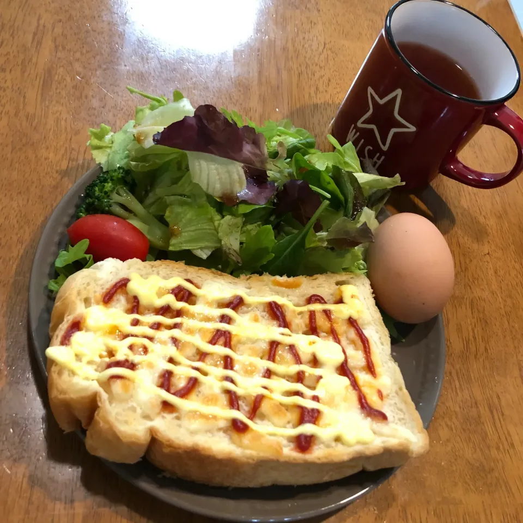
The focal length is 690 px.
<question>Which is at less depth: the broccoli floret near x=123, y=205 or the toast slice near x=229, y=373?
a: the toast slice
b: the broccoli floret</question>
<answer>a</answer>
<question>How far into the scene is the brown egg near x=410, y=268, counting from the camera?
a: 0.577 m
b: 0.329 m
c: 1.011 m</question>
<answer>b</answer>
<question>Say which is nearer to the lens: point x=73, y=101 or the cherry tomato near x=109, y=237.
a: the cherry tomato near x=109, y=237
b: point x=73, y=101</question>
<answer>a</answer>
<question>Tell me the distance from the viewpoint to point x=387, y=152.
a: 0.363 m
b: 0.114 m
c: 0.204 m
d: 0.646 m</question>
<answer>a</answer>
